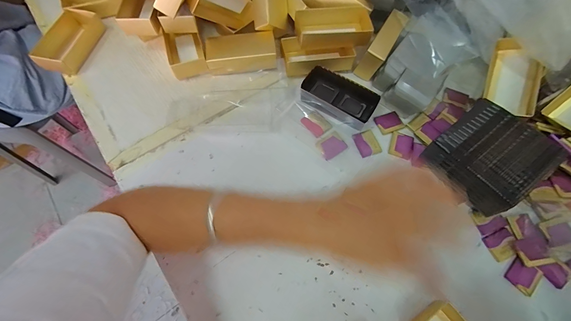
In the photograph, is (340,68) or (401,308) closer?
(401,308)

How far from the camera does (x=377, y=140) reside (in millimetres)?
399

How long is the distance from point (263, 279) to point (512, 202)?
0.994 feet

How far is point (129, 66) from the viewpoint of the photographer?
1.457 ft

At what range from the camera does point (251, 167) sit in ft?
1.24

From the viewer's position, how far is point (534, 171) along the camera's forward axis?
305 millimetres

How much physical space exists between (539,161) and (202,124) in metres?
0.45

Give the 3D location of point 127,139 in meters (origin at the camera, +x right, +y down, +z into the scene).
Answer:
(-0.238, -0.032, 0.392)

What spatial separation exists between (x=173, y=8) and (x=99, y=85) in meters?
0.18

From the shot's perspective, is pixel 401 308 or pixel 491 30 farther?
pixel 491 30

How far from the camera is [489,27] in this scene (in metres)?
0.43

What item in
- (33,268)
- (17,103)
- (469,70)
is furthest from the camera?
(17,103)

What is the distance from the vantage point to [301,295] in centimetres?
31.1

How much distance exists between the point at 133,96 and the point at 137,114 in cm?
3.8

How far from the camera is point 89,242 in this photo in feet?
0.68

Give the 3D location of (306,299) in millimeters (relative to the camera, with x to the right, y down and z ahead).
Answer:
(25, 166, 310)

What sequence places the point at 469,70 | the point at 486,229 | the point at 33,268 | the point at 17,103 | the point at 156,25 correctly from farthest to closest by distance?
1. the point at 17,103
2. the point at 469,70
3. the point at 156,25
4. the point at 486,229
5. the point at 33,268

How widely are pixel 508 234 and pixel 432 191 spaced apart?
0.11 m

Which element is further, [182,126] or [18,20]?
[18,20]

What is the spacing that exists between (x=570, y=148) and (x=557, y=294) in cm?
20.3

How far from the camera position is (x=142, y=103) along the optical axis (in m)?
0.42

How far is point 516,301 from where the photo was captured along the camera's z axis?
31.5 centimetres

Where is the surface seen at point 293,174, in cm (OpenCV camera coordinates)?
(1.2, 2.0, 37.4)
